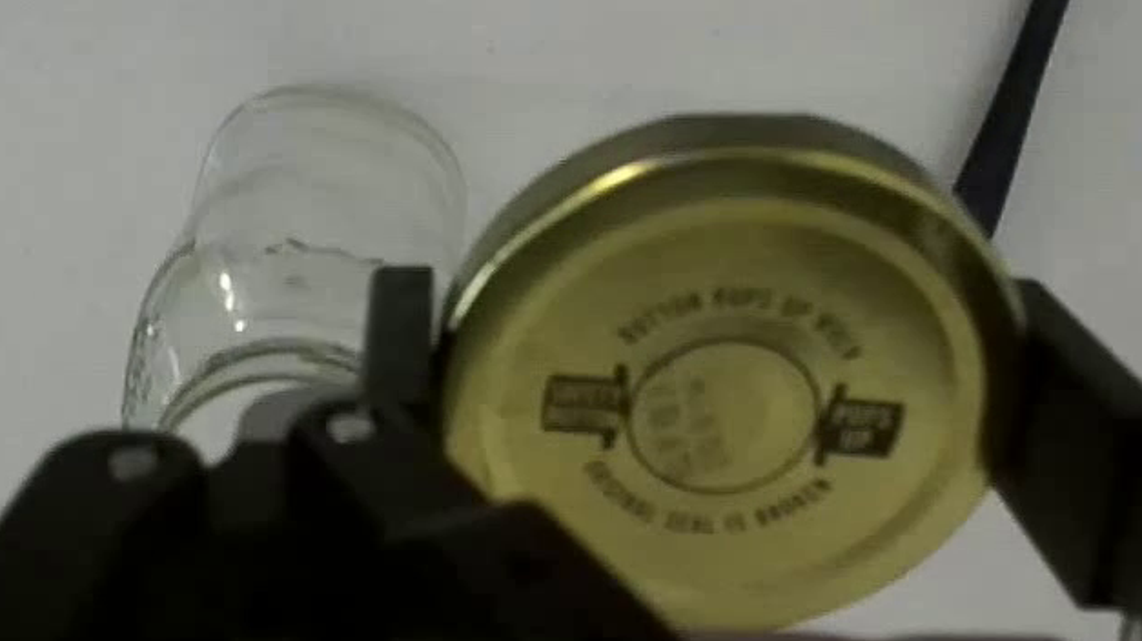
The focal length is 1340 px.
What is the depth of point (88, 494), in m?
0.108
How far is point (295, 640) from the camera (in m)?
0.117
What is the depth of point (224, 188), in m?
0.349
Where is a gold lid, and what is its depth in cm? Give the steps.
Pixel: (734, 310)
Edge pixels: (516, 200), (967, 514)
Size in pixels = √((967 − 516)² + (514 − 200)²) = 550 px
Real size ≈ 6.1 cm
Distance = focal length × real size / size in pixels = 1340 × 6.1 / 550 = 14.9 cm
